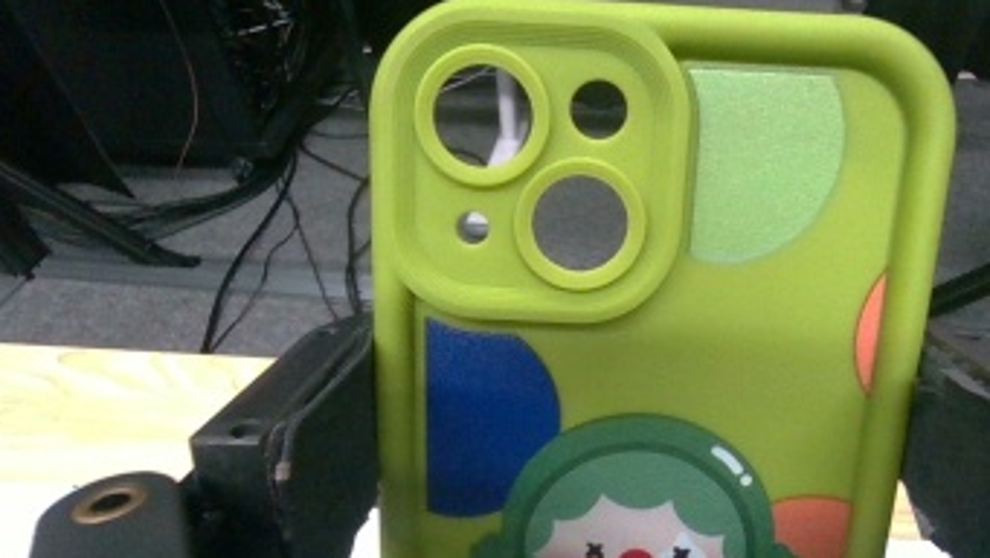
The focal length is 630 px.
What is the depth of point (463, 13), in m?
0.072
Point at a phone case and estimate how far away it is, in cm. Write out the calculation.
Location: (654, 277)
Opposite edges: (378, 329), (921, 329)
Size in pixels = 921 − 378 = 543 px
True size ≈ 6.9 cm
Distance = focal length × true size / size in pixels = 630 × 6.9 / 543 = 8.0 cm
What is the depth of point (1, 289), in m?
1.279
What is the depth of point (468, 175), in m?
0.076
